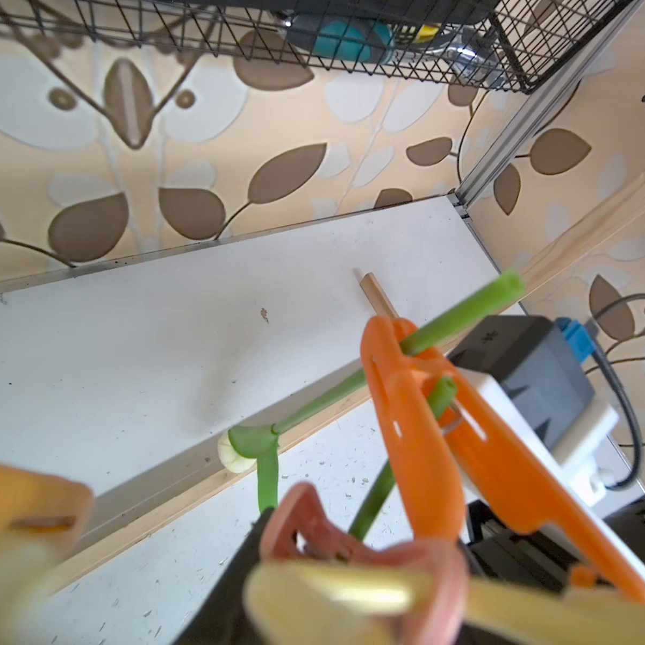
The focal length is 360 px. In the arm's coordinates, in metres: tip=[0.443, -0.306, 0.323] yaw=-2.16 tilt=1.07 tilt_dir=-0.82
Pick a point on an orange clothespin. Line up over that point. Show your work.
Orange clothespin: at (403, 425)
Where the gripper would land: (354, 524)
Offset right in the picture ≈ 0.002 m
Offset up in the picture ≈ 0.018 m
Picture right, in the arm's axes = (cos(yaw), sin(yaw)) = (cos(-2.16), sin(-2.16)) = (-0.556, -0.831)
Picture up, in the arm's axes = (-sin(yaw), cos(yaw)) = (0.831, -0.556)
Move = offset right × picture right + offset up × picture up = 0.002 × (-0.556, -0.831) + 0.018 × (0.831, -0.556) = (0.014, -0.012) m
Goal = tip + move = (0.443, -0.306) + (0.014, -0.012) = (0.457, -0.318) m
Distance to move = √(0.014² + (-0.012)²) = 0.018 m
Lined up before moving (within 0.02 m)? 0.018 < 0.02, so yes
